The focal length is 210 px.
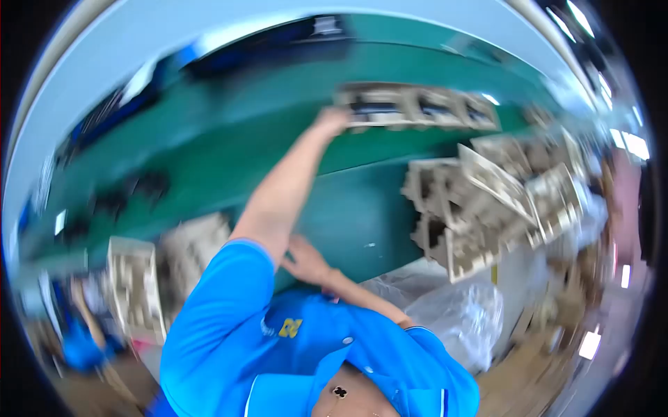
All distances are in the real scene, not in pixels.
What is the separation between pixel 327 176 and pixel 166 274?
54.9 centimetres

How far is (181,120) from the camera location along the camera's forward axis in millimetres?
529

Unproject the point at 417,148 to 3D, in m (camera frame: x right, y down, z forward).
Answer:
(0.337, -0.247, 0.750)

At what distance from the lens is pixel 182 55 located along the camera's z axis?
17.17 inches

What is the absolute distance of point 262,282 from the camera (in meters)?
0.213

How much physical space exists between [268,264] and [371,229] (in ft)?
1.505

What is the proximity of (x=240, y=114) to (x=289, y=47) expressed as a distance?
31.7 cm

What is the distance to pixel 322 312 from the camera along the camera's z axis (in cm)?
25.5

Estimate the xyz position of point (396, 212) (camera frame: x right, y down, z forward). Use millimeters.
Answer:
(210, 0, 652)

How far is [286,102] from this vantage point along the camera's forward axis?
72.5 cm

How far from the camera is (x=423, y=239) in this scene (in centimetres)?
56.6

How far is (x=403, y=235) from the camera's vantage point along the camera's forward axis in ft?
2.115

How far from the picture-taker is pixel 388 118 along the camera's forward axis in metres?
0.549

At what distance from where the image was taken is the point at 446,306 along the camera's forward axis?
0.652 m

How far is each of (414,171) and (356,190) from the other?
0.623 feet

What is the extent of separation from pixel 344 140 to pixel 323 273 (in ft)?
1.483

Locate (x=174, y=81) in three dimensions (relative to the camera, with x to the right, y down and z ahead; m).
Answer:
(-0.529, -0.450, 0.479)
